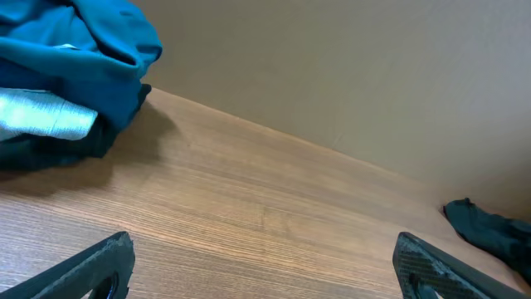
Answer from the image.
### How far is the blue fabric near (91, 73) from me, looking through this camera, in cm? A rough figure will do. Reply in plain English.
That's 28cm.

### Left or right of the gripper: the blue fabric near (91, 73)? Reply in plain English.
Looks like left.

